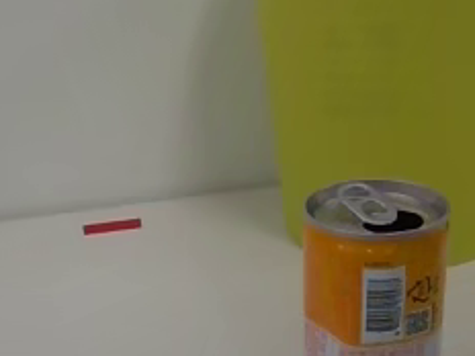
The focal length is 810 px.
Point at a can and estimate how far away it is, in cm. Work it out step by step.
Position in the image: (373, 346)
Endpoints: (305, 342), (436, 350)
Size in the image = sqrt((436 - 305)**2 + (350 - 342)**2) = 131 px
Actual size ~ 4.9 cm
Depth = focal length * actual size / size in the image = 810 * 4.9 / 131 = 30.3 cm
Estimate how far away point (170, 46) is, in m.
0.617
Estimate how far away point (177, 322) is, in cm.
49.9
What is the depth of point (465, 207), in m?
0.503
